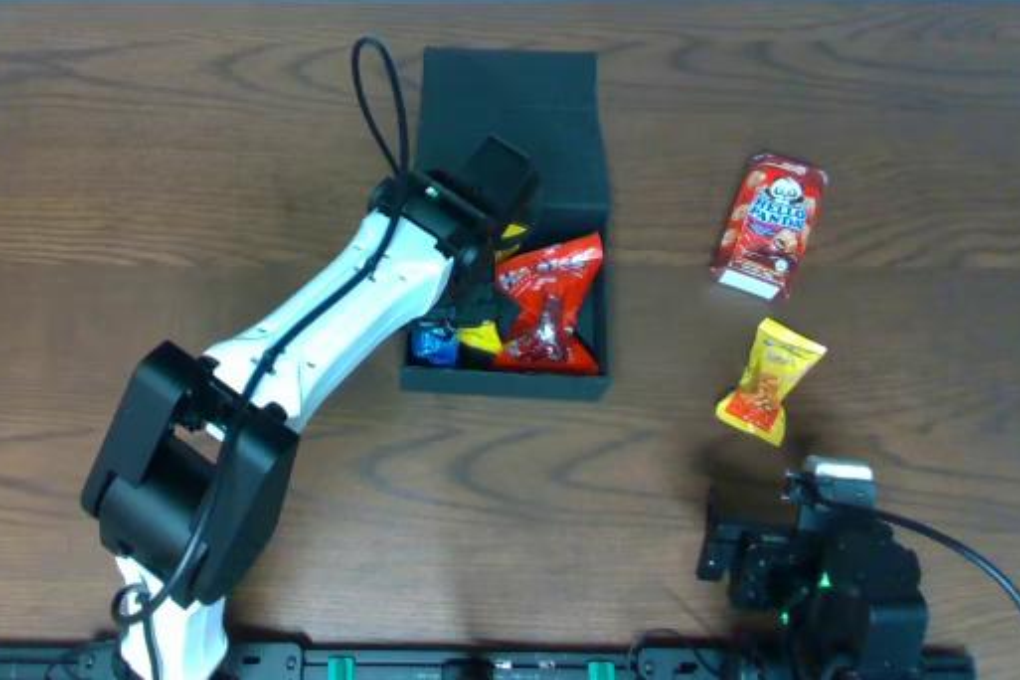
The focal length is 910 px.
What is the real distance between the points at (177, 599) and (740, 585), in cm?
42.6
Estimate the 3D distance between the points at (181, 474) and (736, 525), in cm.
42.7
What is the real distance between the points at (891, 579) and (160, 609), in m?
0.450
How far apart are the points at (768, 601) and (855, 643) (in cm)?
13.9
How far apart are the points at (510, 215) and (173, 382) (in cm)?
32.0
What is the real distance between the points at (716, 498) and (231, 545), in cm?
44.0
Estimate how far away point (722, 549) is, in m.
0.706
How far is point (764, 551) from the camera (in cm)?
67.9
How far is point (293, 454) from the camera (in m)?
0.469
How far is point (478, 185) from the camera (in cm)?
66.8
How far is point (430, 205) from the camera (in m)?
0.604
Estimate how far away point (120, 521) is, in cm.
49.4
